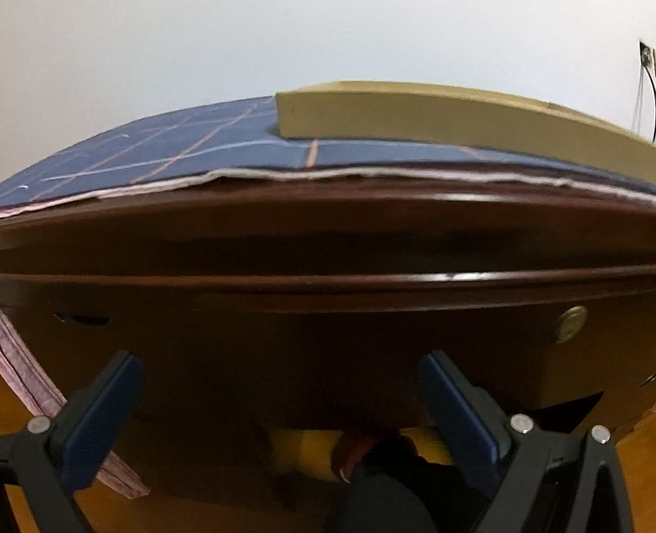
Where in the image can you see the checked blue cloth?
(181, 150)

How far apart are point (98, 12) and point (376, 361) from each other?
28.81 inches

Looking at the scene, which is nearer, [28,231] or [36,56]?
[28,231]

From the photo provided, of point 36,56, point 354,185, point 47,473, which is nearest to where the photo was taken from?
point 47,473

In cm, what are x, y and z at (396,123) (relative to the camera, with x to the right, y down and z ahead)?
(4.1, -8.1, 17.7)

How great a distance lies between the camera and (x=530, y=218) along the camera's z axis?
5.20 inches

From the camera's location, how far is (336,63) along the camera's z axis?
512 millimetres

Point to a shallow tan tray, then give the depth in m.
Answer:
(451, 123), 0.170 m

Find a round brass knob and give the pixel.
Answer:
(570, 323)

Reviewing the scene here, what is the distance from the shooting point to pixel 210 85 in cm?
51.4

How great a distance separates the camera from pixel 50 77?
43.2 cm

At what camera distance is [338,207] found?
13.4 centimetres

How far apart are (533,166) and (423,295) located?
0.093 meters

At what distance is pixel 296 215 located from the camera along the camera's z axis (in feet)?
0.450

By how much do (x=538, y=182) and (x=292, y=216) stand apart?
4.78 inches

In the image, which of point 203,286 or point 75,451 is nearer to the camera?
point 75,451

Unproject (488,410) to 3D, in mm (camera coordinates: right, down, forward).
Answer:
(44, 38, 75)

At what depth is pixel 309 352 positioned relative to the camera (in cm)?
17.5

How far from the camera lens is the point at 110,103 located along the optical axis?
19.76 inches

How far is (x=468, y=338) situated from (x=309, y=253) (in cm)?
9.5
